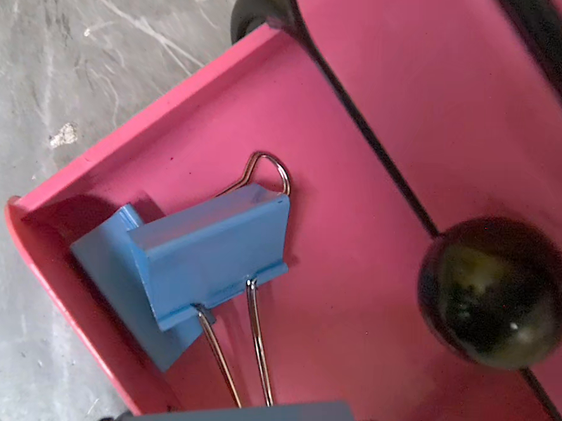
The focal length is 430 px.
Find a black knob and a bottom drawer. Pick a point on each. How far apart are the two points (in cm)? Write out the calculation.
Black knob: pixel (497, 285), depth ≈ 8.7 cm
Bottom drawer: pixel (353, 346), depth ≈ 17.5 cm
Difference in the image plane ≈ 4.0 cm
Depth difference = 17.5 − 8.7 = 8.8 cm
Distance = √(difference in the image plane² + depth difference²) = √(4.0² + 8.8²) = 9.7 cm
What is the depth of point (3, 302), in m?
0.159
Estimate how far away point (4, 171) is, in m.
0.164
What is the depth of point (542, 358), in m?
0.089
